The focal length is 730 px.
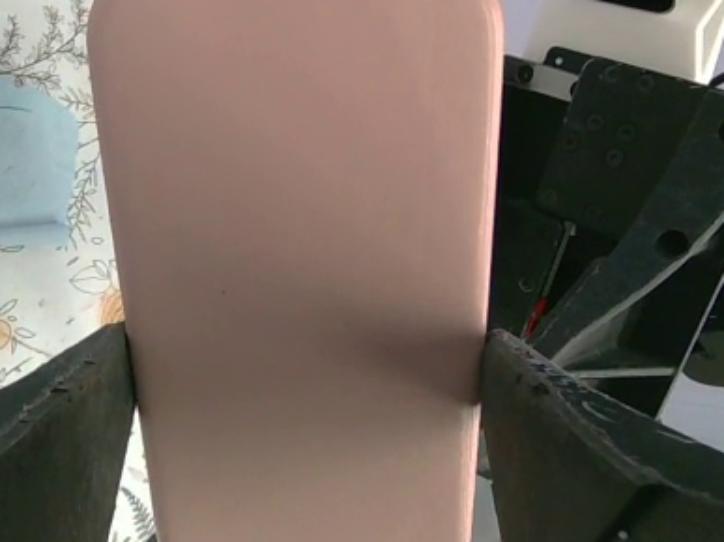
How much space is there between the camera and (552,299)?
0.244 m

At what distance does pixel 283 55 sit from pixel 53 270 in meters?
0.255

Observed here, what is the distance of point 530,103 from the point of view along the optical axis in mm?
231

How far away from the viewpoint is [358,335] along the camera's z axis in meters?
0.137

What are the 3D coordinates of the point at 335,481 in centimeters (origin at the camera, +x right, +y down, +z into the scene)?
(-0.6, 4.3, 15.1)

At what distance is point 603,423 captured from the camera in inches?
3.74

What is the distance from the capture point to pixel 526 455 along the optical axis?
0.110 metres

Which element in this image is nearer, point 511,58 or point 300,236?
point 300,236

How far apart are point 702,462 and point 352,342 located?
68 millimetres

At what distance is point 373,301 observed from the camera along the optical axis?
0.442ft

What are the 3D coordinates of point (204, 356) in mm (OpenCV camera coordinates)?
(-30, 16, 136)

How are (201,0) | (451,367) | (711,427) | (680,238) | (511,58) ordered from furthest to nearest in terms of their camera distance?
(711,427)
(511,58)
(680,238)
(451,367)
(201,0)

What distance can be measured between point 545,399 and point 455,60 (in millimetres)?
55

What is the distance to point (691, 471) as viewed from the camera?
0.257ft

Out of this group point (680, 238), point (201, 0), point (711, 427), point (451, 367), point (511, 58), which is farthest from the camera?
point (711, 427)

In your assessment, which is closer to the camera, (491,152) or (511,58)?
(491,152)

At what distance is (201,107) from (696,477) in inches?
3.46

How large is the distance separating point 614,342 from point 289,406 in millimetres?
107

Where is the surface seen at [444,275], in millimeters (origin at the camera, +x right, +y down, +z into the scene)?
(15, 1, 134)

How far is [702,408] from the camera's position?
1.638ft

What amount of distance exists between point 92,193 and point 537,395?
30.1 centimetres

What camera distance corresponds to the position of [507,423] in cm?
12.0
